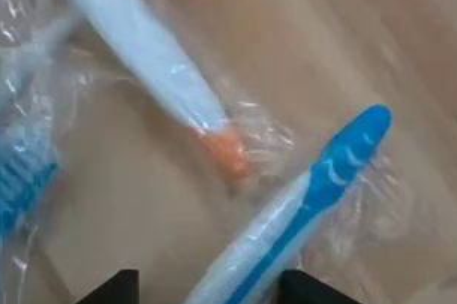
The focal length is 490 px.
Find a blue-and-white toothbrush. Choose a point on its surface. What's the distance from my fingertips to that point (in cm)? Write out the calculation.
Where the fingertips would meet: pixel (212, 290), depth ≈ 10.9 cm
Blue-and-white toothbrush: pixel (277, 256), depth ≈ 10.7 cm
Forward = object depth - fingertip depth = 10.7 - 10.9 = -0.2 cm
Right of the fingertips ≈ 1.4 cm
Down from the fingertips ≈ -0.8 cm
Straight-line distance = sqrt(forward^2 + right^2 + down^2) = sqrt((-0.2)^2 + 1.4^2 + (-0.8)^2) = 1.6 cm
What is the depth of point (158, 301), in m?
0.111
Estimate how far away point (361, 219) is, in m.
0.111
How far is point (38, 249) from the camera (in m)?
0.115
